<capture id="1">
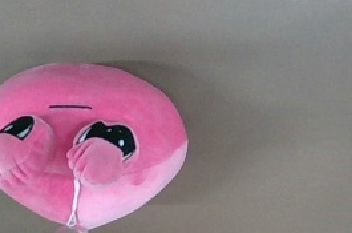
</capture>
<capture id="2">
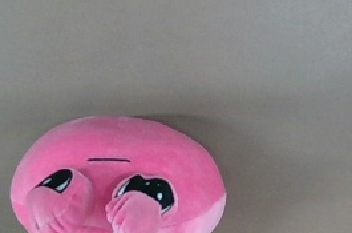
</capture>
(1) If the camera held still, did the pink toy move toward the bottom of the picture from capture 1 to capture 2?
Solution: yes
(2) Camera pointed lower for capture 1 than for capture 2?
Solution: yes
